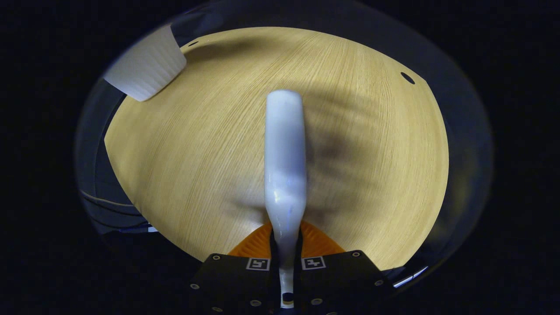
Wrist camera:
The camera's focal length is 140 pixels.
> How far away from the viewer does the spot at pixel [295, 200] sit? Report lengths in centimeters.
The spot at pixel [295, 200] sits about 11.2 cm away.
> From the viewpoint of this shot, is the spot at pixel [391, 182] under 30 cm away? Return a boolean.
true
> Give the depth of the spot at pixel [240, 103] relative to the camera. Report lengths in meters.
The camera is 0.180 m from the spot at pixel [240, 103].
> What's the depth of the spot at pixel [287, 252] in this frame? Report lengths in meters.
0.098 m, roughly.
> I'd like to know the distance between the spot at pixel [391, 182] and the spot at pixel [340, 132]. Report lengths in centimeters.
About 10.9 cm apart.
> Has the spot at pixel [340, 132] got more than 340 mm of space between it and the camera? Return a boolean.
false
